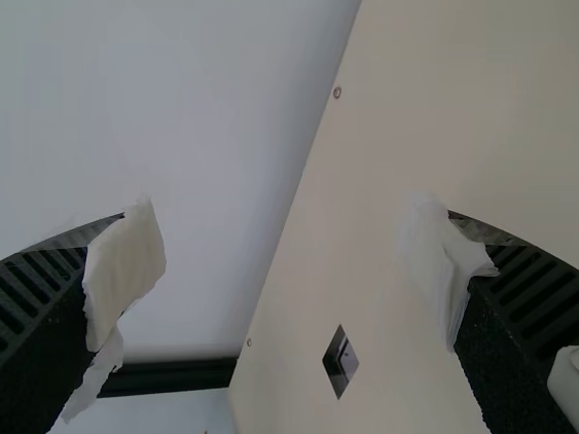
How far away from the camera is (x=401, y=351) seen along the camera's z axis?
1.098ft

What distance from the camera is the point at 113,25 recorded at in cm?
42.9

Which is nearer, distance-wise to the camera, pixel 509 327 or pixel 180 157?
pixel 509 327

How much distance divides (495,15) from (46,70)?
433 mm

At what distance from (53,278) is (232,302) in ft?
2.119

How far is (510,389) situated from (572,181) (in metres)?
0.196

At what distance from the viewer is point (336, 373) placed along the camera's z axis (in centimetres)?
42.1

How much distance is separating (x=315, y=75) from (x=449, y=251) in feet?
1.496

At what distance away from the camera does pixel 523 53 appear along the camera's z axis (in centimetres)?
25.2

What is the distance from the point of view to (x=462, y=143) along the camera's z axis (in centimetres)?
29.2

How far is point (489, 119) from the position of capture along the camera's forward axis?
0.273 metres

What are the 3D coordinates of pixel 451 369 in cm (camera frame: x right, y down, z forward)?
(11.8, 11.1, 28.5)

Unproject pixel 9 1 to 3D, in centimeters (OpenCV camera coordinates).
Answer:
(-26.8, -20.7, 39.9)

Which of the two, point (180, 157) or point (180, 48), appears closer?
point (180, 48)

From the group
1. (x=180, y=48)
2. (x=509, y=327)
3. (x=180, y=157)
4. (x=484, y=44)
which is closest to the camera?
(x=509, y=327)

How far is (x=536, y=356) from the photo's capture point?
66 millimetres

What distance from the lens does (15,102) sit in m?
0.449

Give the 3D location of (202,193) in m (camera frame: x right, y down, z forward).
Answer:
(-0.121, -0.032, 0.569)

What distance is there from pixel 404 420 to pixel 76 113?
18.33 inches

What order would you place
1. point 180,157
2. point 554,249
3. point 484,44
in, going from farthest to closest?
point 180,157 > point 484,44 > point 554,249

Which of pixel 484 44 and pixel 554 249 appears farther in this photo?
pixel 484 44

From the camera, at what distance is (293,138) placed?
1.809 feet

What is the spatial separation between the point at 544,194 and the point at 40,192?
54.1 cm
